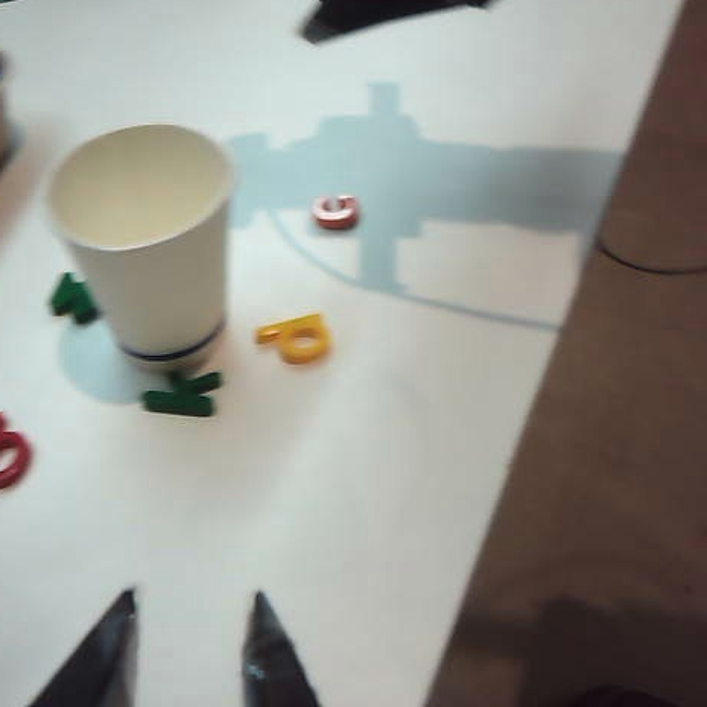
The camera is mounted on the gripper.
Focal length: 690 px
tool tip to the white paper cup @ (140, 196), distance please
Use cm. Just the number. 23.0
